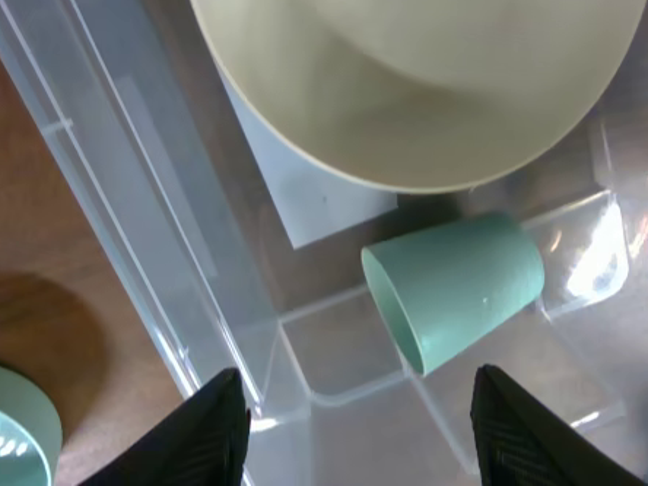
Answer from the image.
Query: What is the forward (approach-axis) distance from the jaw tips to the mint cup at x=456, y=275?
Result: Still 14.8 centimetres.
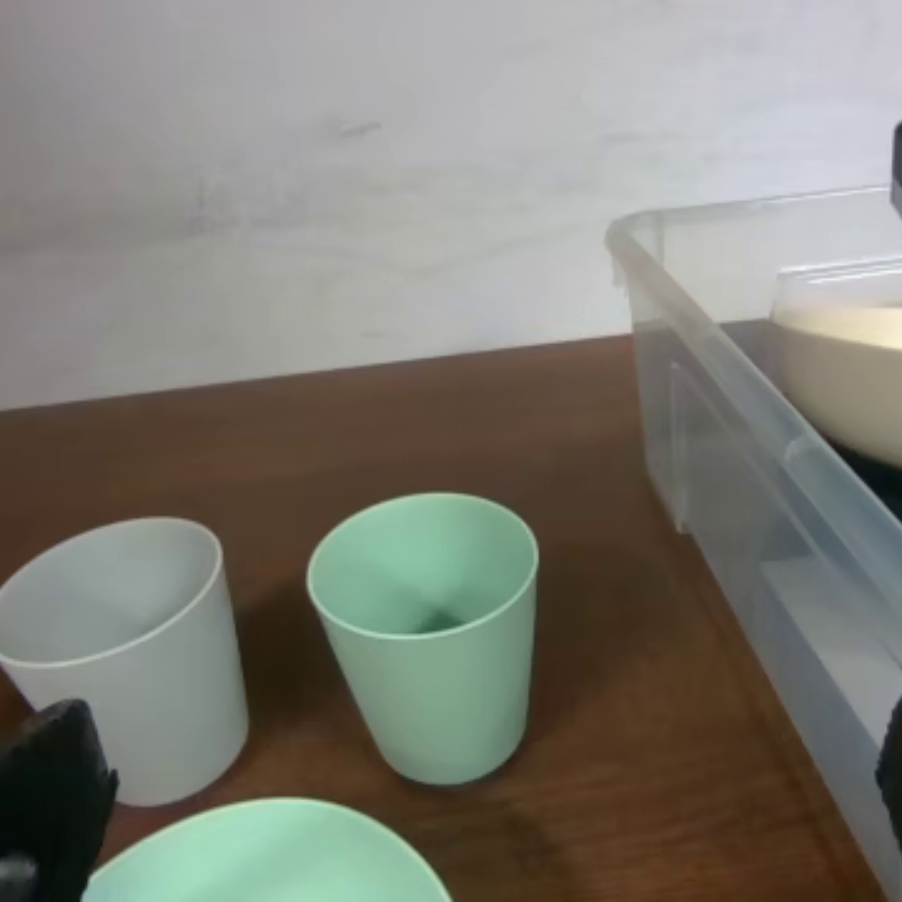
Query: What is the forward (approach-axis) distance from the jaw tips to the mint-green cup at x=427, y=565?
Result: Still 19.3 centimetres.
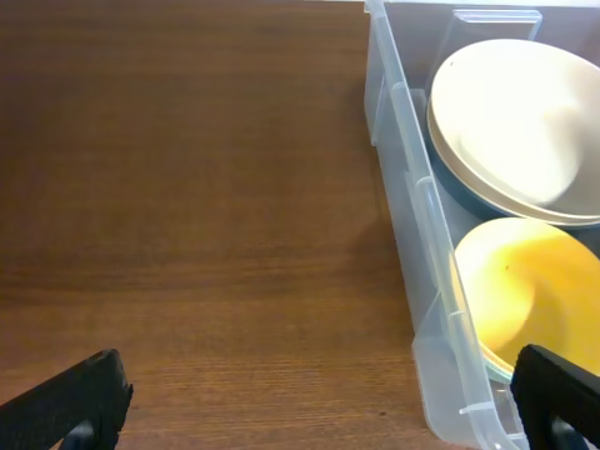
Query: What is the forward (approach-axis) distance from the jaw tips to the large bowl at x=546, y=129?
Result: Still 34.3 centimetres.
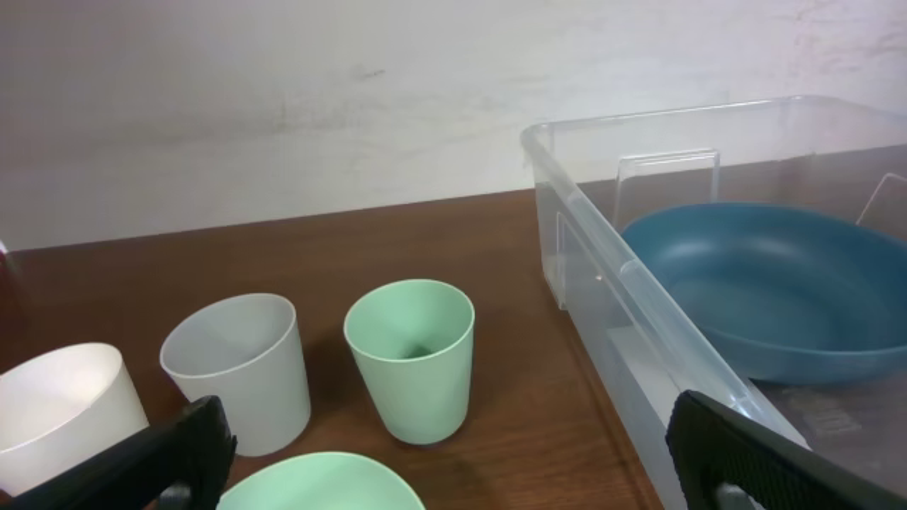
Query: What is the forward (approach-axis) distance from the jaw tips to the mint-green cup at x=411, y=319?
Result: Still 19.3 centimetres.
